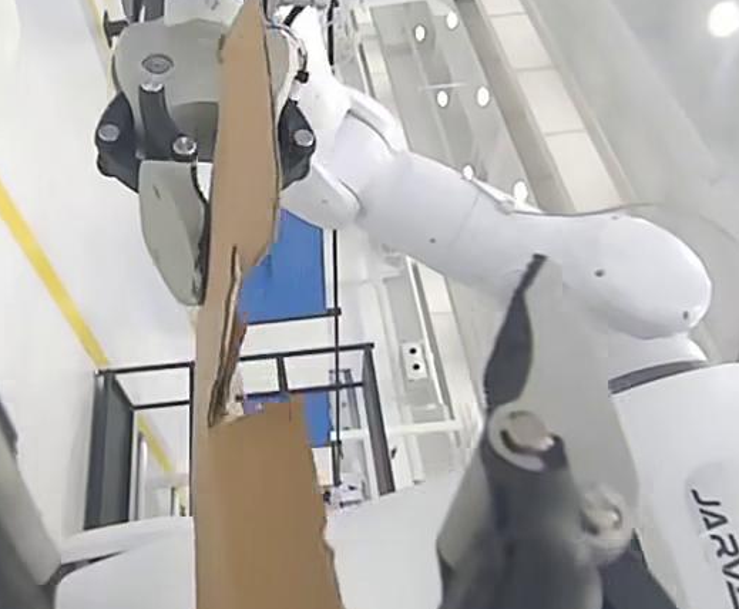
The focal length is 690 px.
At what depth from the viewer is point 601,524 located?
0.289 feet

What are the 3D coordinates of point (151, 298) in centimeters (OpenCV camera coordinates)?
(-116.6, -2.9, 356.3)

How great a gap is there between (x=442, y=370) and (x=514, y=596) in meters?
5.400

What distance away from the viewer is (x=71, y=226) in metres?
2.436

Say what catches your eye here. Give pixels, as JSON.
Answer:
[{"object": "carton", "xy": [237, 162]}]

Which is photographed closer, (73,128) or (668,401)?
(668,401)

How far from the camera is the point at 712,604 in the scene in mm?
400

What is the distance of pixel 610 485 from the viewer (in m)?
0.093

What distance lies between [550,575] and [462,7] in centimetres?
670.4

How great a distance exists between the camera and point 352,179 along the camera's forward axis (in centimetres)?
58.2

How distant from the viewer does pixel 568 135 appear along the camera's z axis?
549.7 centimetres

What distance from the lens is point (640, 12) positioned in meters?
5.254

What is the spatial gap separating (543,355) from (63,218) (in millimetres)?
2536

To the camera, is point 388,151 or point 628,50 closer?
point 388,151

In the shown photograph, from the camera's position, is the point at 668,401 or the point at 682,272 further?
the point at 682,272

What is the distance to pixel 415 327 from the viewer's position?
5562mm

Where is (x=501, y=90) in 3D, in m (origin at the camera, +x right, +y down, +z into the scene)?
(1.122, -1.823, 5.943)

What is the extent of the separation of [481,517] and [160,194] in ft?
0.576
